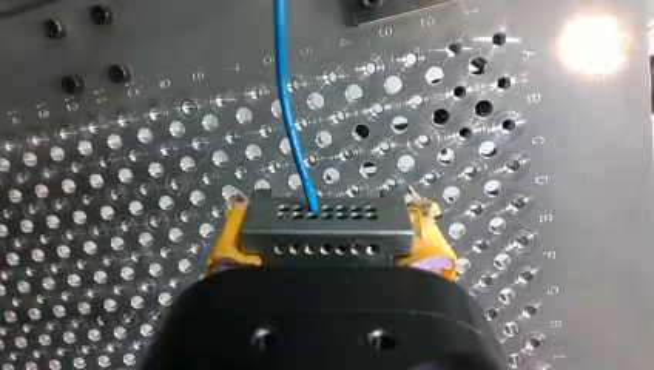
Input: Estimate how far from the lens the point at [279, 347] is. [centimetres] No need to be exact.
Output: The depth of the point at [279, 347] is 7 centimetres.
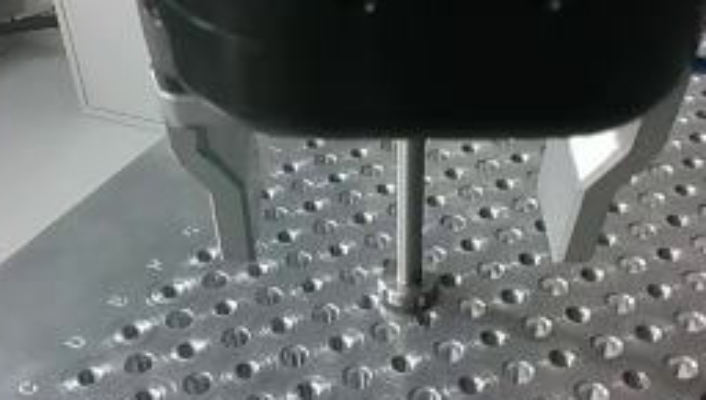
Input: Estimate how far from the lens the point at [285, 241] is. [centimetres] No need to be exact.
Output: The depth of the point at [285, 241] is 29 centimetres.
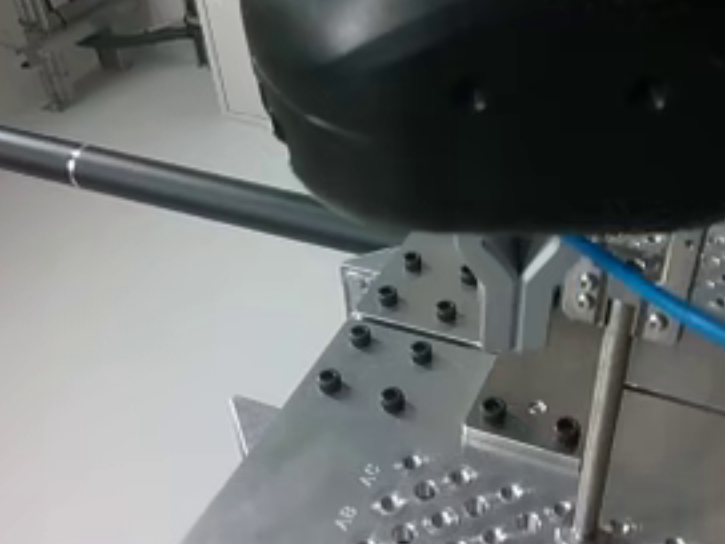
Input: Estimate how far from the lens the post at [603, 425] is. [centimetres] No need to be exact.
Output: The depth of the post at [603, 425] is 23 centimetres.
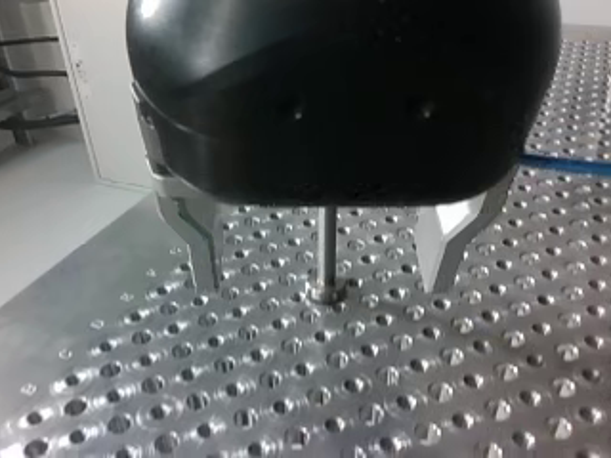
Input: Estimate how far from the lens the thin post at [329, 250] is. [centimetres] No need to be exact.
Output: The depth of the thin post at [329, 250] is 25 centimetres.
